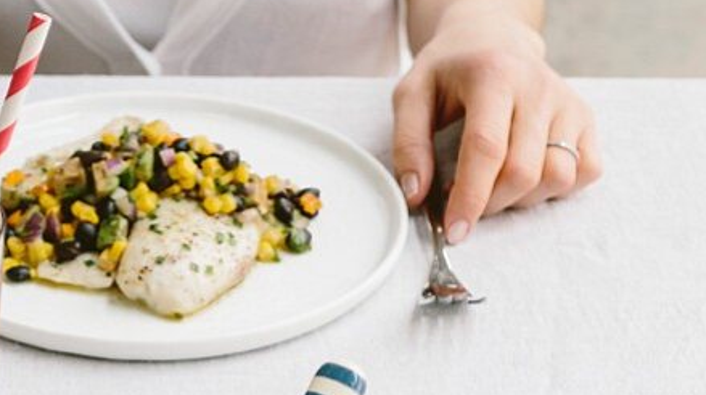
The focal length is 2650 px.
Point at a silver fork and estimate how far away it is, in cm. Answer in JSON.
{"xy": [435, 214], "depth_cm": 128.3}
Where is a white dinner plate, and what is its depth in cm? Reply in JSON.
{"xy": [266, 289], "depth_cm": 121.5}
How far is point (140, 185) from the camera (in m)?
1.245
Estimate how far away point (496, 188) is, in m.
1.274
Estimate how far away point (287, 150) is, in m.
1.332
